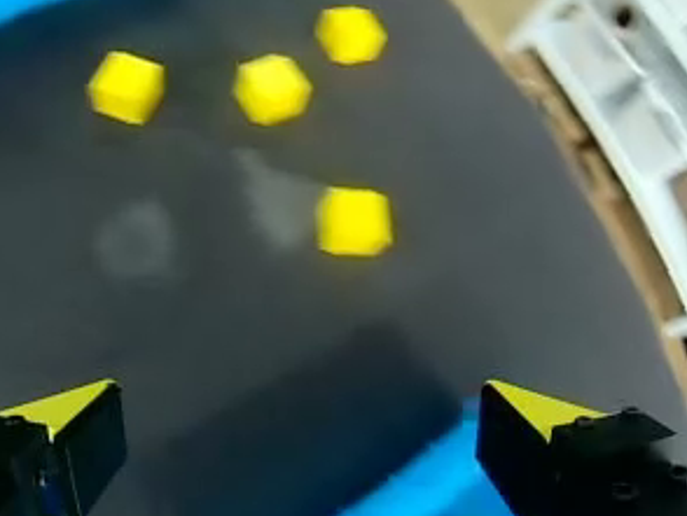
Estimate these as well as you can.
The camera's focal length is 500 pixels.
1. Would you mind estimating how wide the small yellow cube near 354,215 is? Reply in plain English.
From the image, the width of the small yellow cube near 354,215 is estimated at 4.4 cm.
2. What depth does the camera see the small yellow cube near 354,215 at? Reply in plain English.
From where the picture was taken, the small yellow cube near 354,215 is about 28.7 cm away.
